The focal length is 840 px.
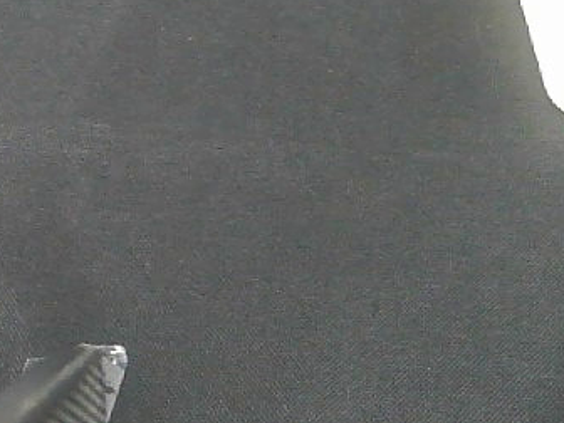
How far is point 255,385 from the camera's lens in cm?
38.8

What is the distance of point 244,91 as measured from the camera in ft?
1.655

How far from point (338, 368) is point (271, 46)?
0.742 feet

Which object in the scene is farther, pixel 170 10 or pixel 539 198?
pixel 170 10

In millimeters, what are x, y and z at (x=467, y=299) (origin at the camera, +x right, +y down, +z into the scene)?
(91, 43, 405)

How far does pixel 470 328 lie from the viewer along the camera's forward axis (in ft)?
1.299

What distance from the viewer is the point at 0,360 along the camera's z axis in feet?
1.334

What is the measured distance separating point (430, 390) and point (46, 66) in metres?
0.310

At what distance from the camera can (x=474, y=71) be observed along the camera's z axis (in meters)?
0.501

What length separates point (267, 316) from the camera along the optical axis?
0.409 metres

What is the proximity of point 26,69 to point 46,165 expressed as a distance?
0.270 ft

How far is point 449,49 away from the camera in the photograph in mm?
513

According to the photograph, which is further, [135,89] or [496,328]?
[135,89]

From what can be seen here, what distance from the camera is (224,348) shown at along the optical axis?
40.2 centimetres

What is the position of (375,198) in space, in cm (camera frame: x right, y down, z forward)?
(5.0, -0.7, 44.7)

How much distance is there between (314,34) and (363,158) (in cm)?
10.8

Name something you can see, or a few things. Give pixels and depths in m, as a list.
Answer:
- dark cloth (318,151): 0.471 m
